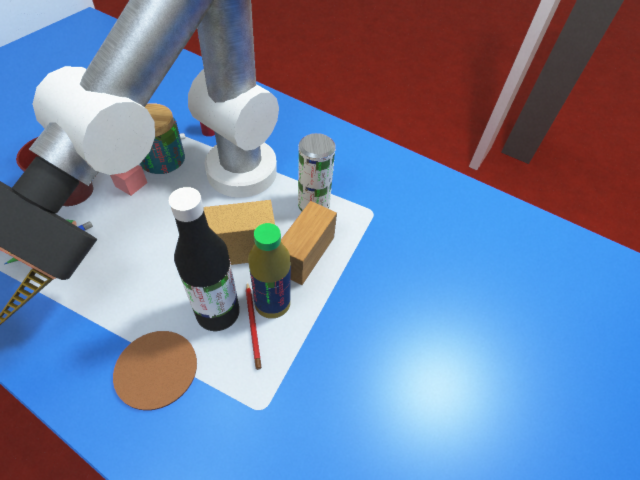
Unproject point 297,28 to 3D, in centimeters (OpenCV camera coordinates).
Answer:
(-13.2, -124.3, 256.8)

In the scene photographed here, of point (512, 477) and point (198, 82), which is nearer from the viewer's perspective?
point (512, 477)

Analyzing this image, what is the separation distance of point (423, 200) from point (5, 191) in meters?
0.59

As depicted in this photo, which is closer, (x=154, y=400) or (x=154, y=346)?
(x=154, y=400)

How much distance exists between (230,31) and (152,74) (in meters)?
0.11

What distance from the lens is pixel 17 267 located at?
632mm

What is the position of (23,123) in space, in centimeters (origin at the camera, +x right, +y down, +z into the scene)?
(-55.6, -21.9, 82.0)

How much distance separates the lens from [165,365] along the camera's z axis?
1.812ft

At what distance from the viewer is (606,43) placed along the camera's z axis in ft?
8.66

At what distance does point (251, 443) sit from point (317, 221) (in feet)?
0.98

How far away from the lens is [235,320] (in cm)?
59.6

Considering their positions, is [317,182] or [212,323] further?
[317,182]

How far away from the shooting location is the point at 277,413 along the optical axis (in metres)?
0.53

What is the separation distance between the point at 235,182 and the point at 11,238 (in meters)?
0.32

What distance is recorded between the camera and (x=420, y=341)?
594 millimetres

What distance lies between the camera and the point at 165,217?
2.299ft

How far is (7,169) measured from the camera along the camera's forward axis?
2.452 ft
